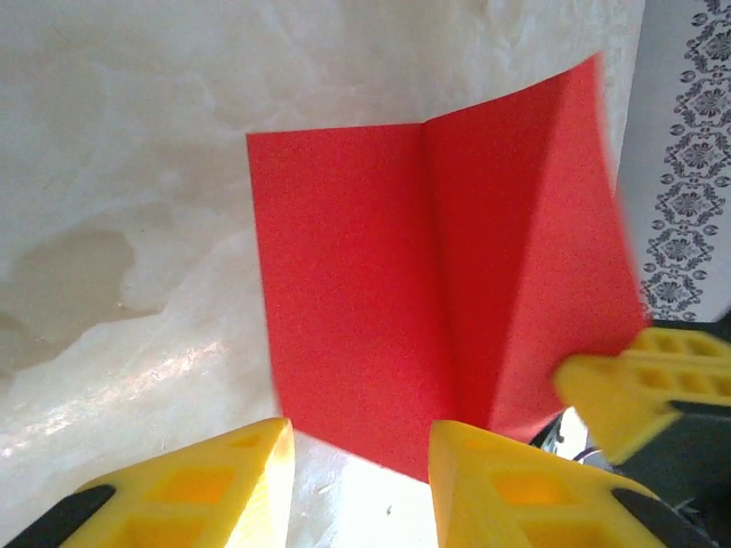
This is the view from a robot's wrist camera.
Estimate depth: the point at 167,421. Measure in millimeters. Its depth is about 128 mm.
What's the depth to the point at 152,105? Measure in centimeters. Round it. 11 cm.
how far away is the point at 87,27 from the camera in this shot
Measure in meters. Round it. Somewhere near 0.09 m.
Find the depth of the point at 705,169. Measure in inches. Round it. I'd estimate 21 in.
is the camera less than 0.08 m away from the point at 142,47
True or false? false
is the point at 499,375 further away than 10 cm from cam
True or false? true
